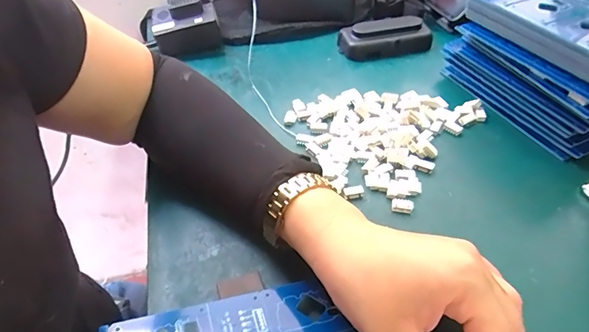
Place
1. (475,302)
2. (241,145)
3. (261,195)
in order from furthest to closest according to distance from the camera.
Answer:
(241,145) > (261,195) > (475,302)

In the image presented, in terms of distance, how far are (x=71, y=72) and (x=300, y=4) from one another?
0.362 meters

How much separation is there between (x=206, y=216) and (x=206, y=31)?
269mm

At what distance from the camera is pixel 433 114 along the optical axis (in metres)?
0.396

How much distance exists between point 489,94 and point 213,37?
32.2 centimetres

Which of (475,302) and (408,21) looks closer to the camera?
(475,302)

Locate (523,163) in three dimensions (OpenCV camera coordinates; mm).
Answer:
(199, -2, 361)

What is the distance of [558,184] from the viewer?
0.340 metres

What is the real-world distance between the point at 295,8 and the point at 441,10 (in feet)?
0.616

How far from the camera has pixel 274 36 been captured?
1.697 ft

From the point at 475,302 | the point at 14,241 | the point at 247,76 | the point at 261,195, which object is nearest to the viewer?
the point at 14,241

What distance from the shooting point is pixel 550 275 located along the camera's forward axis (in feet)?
0.936

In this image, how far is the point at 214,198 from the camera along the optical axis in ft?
1.029

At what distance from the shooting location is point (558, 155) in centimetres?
36.6

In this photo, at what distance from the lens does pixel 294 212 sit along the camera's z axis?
9.71 inches

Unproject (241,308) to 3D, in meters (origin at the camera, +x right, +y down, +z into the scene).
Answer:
(-0.033, 0.088, 0.247)

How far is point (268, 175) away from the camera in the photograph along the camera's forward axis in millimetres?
268

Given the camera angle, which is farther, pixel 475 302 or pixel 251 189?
pixel 251 189

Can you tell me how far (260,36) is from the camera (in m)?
0.520

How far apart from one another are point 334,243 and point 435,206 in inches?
5.28

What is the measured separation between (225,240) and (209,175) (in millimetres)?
51

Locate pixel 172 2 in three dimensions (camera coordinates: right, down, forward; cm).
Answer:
(-15.2, -20.2, 51.0)

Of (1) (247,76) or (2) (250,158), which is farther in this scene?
(1) (247,76)
